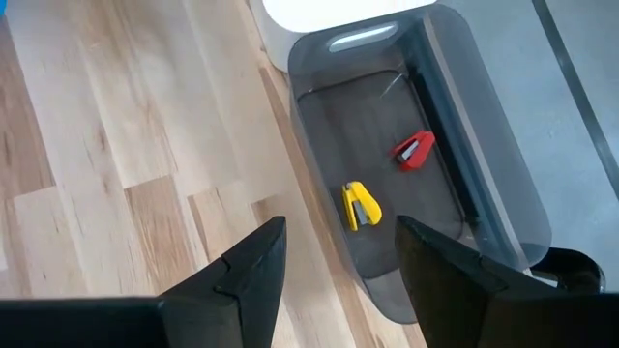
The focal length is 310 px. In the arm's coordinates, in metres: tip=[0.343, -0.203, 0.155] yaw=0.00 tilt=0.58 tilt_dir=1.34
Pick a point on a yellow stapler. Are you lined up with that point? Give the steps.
Yellow stapler: at (360, 205)
Going straight down, the gripper lands at: (299, 233)
Error right in the picture: about 0.047 m
Error up in the picture: about 0.022 m
Picture right, in the arm's axes = (cos(yaw), sin(yaw)) = (cos(0.00), sin(0.00)) = (1.000, 0.000)
Picture up, in the arm's axes = (-sin(yaw), cos(yaw)) = (0.000, 1.000)
Move = error right * picture right + error up * picture up = 0.047 * (1.000, 0.000) + 0.022 * (0.000, 1.000) = (0.047, 0.022) m
Goal = tip + move = (0.343, -0.203) + (0.047, 0.022) = (0.390, -0.181) m
Length of the move = sqrt(0.047^2 + 0.022^2) = 0.052 m
Lined up (within 0.02 m)? 0.052 >= 0.02, so no
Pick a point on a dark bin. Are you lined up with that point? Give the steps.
Dark bin: at (406, 174)
Going straight down, the gripper lands at: (299, 233)
Error right in the picture: about 0.097 m
Error up in the picture: about 0.053 m
Picture right, in the arm's axes = (cos(yaw), sin(yaw)) = (cos(0.00), sin(0.00)) = (1.000, 0.000)
Picture up, in the arm's axes = (-sin(yaw), cos(yaw)) = (0.000, 1.000)
Move = error right * picture right + error up * picture up = 0.097 * (1.000, 0.000) + 0.053 * (0.000, 1.000) = (0.097, 0.053) m
Goal = tip + move = (0.343, -0.203) + (0.097, 0.053) = (0.440, -0.150) m
Length of the move = sqrt(0.097^2 + 0.053^2) = 0.111 m
Lined up (within 0.02 m)? 0.111 >= 0.02, so no
